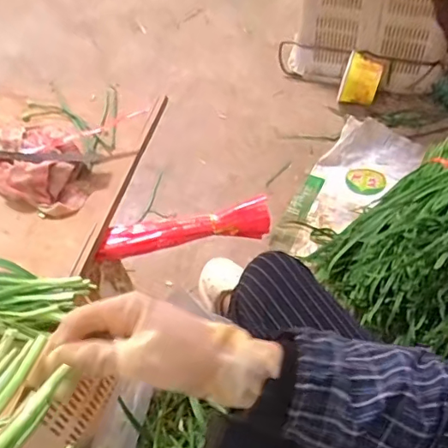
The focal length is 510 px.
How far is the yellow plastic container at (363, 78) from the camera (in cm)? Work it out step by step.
Edges: (368, 54), (349, 104)
True size ≈ 15.0 cm
Apparent size = √((368 - 349)² + (104 - 54)²) = 53 px
Distance = focal length × true size / apparent size = 510 × 15.0 / 53 = 144.3 cm
